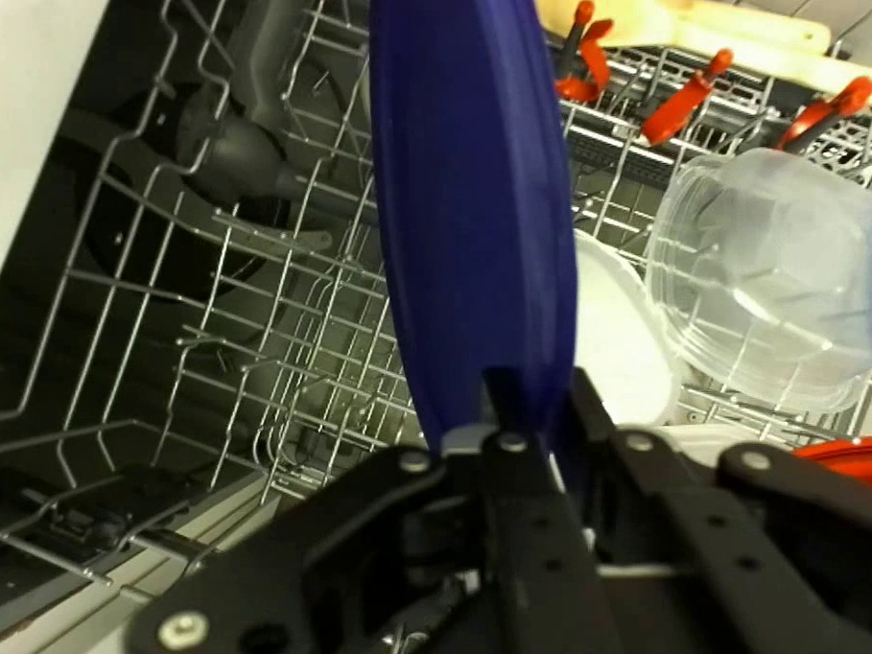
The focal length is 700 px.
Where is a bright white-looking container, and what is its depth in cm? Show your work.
Position in the image: (777, 252)
Opposite edges: (724, 381), (826, 171)
Span in pixels = sqrt((826 - 724)^2 + (381 - 171)^2) = 233 px
Physical span: about 15.4 cm
Depth = focal length * physical span / span in pixels = 700 * 15.4 / 233 = 46.3 cm
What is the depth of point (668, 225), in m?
0.486
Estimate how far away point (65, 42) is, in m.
0.176
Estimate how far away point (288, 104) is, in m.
0.527
